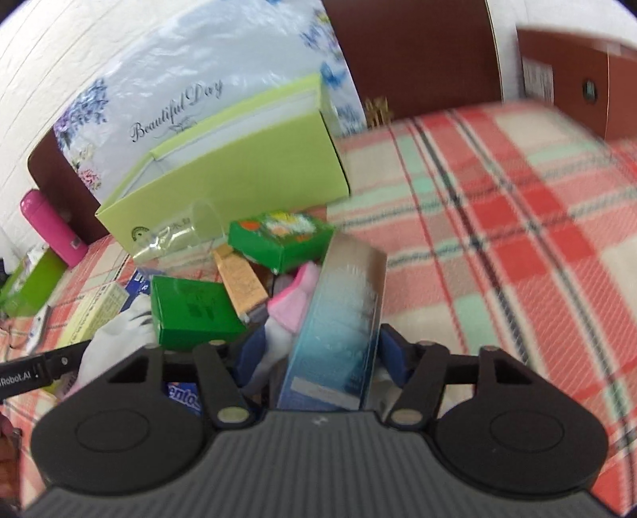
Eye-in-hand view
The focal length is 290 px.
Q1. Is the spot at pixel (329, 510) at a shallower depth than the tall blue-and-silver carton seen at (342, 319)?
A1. Yes

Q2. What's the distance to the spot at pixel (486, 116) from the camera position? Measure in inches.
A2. 11.2 in

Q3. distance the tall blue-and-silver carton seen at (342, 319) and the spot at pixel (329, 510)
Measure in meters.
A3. 0.090 m

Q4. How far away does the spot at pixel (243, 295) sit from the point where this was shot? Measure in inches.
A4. 7.3 in

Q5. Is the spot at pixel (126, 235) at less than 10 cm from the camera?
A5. No

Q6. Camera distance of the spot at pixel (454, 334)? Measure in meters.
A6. 0.153 m

